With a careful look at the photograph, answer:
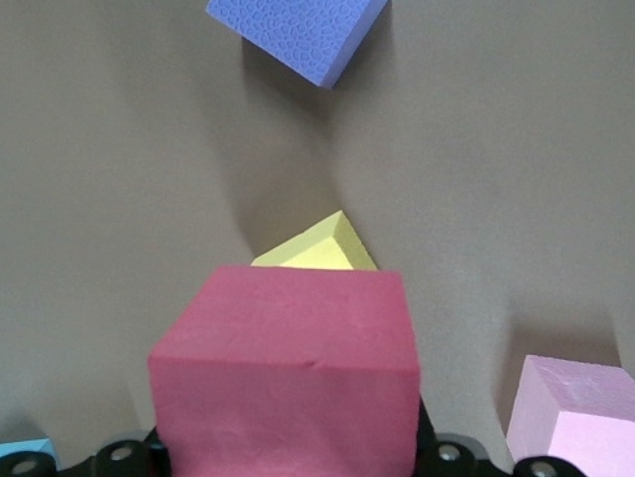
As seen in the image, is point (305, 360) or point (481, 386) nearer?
point (305, 360)

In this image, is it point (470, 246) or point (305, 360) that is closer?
point (305, 360)

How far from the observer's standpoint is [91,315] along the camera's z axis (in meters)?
0.34

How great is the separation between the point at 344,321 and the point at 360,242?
16.4 centimetres

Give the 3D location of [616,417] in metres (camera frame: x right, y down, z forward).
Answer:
(0.151, 0.091, 0.248)

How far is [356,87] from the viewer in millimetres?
279

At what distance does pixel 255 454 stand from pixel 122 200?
0.23 metres

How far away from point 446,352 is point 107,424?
9.39 inches

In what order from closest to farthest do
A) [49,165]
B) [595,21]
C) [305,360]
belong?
[305,360], [595,21], [49,165]

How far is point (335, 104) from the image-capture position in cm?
28.3

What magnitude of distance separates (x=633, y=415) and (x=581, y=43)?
0.20 m

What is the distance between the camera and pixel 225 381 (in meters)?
0.12

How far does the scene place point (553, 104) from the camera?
0.882ft

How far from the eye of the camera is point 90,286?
33.0 centimetres

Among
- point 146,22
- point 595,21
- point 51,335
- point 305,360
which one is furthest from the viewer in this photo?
point 51,335

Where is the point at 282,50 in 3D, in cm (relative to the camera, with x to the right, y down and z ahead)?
(-1.5, -8.3, 22.1)

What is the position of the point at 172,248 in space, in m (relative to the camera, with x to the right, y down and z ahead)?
(-0.090, 0.006, 0.316)

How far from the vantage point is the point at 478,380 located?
1.032 ft

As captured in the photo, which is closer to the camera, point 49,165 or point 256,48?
point 256,48

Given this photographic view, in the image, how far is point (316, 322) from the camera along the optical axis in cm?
13.3

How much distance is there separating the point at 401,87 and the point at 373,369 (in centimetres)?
20.3

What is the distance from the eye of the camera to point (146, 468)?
0.356ft

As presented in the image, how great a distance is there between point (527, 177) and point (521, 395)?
0.442 feet
